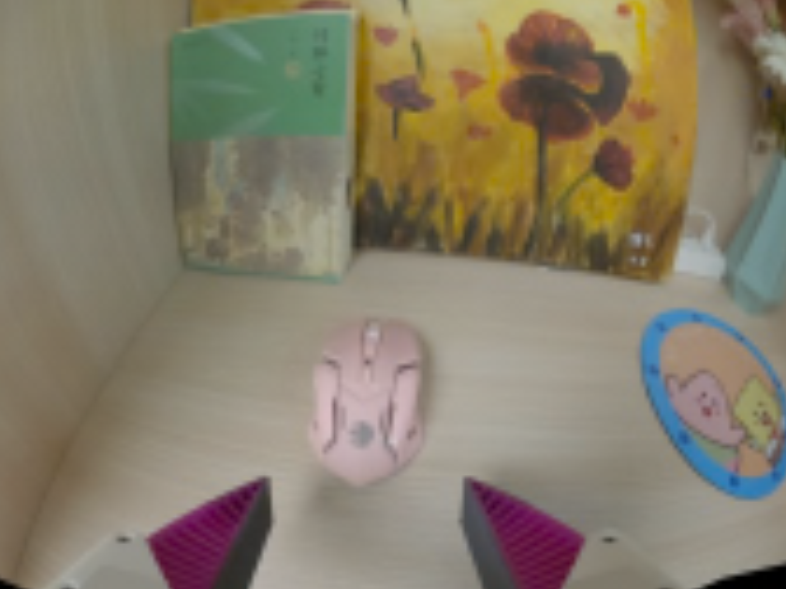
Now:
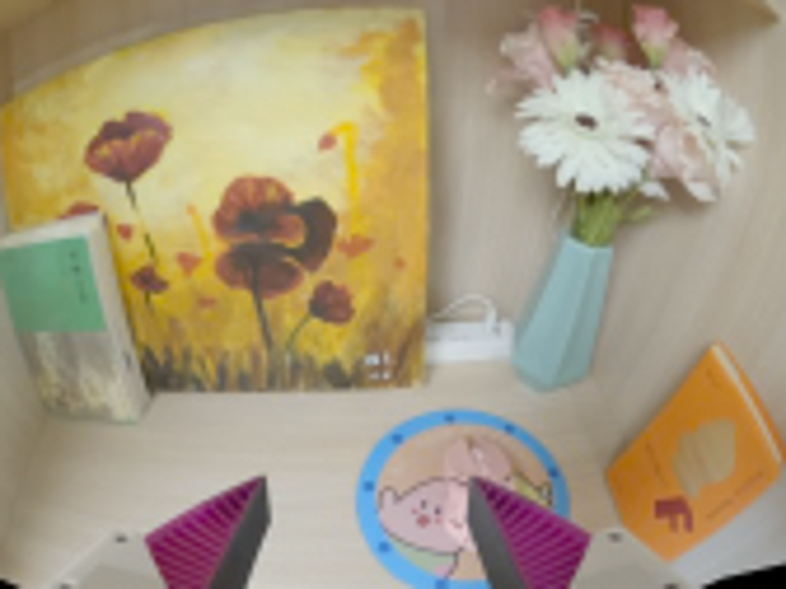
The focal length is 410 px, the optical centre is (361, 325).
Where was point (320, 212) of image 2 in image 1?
[615, 67]
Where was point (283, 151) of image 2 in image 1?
[584, 3]
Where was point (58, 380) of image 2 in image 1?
[225, 212]
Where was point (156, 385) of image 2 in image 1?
[368, 238]
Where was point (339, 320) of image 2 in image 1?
[617, 184]
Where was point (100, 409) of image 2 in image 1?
[285, 255]
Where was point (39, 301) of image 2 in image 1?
[236, 95]
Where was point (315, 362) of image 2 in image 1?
[583, 229]
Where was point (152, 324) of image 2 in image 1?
[391, 151]
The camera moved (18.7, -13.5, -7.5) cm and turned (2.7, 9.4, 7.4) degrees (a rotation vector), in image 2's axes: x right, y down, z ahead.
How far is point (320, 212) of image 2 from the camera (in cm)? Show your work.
Match in image 1: (615, 67)
Lens distortion: too large to triangulate
Estimated depth ≈ 36.5 cm
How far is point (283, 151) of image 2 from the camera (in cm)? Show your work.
Match in image 1: (584, 3)
Lens distortion: too large to triangulate
Estimated depth ≈ 33.7 cm
